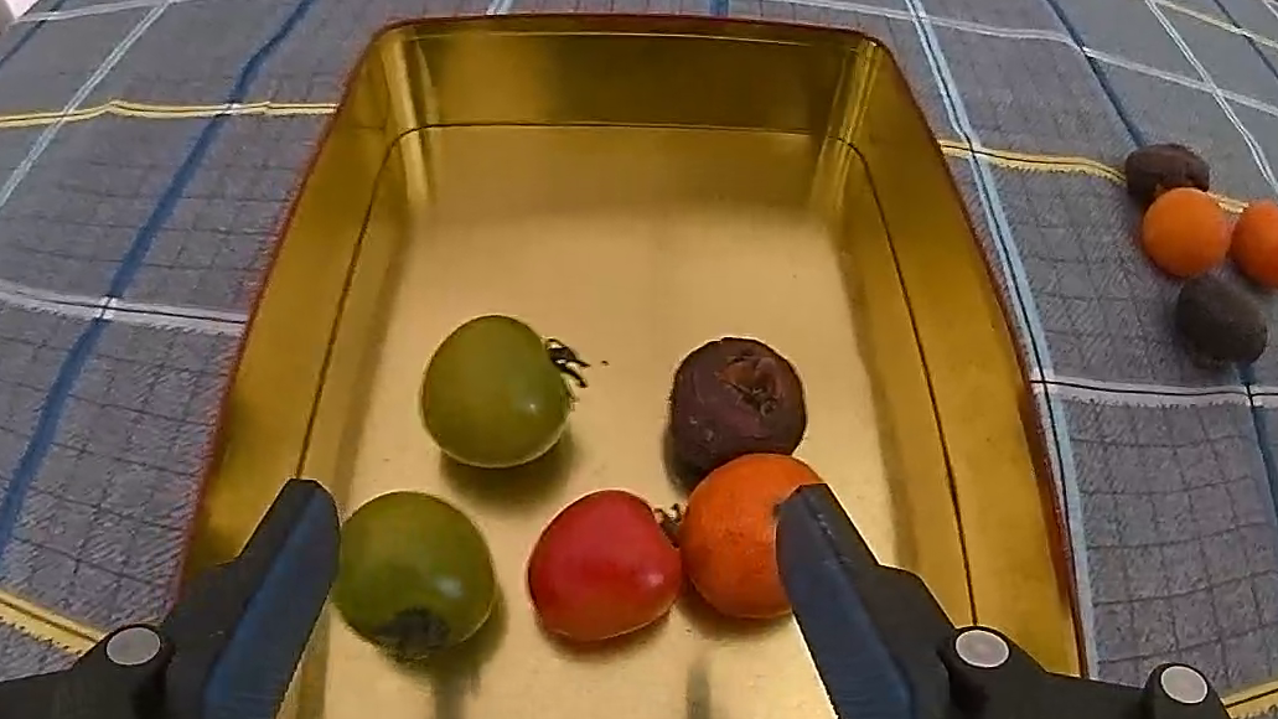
[request] If a banner gradually covered the image from the top down, which of the red fruit @ column 601, row 563 or the dark brown wrinkled fruit @ column 739, row 401 would be hidden first?
(1) the red fruit
(2) the dark brown wrinkled fruit
[reply] (2)
[request] If a horizontal line swept up the image from its bottom edge, which would it touch first, the red fruit @ column 601, row 563 or the dark brown wrinkled fruit @ column 739, row 401?
(1) the dark brown wrinkled fruit
(2) the red fruit
[reply] (2)
